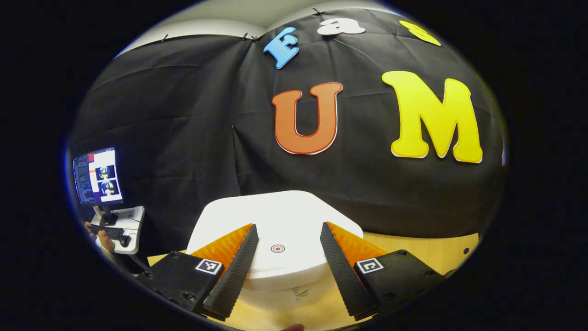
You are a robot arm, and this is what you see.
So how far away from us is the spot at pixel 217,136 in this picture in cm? 65.5 cm
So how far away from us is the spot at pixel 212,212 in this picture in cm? 19.0 cm
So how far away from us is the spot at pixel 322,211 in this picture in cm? 19.7 cm
